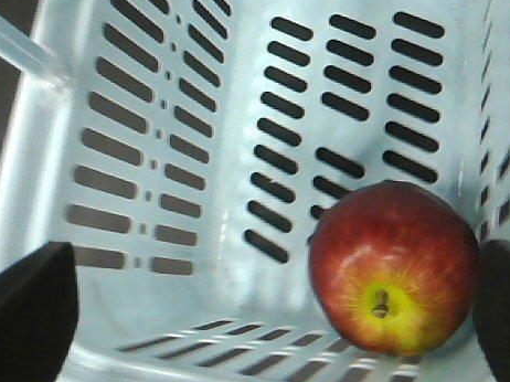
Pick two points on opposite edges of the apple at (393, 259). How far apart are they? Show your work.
Actual size ≈ 8.3 cm
Edges: (380, 351), (404, 183)
Apparent size = √((404 - 380)² + (351 - 183)²) = 170 px
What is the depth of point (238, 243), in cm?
34.1
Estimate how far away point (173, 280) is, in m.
0.302
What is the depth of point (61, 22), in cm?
23.1
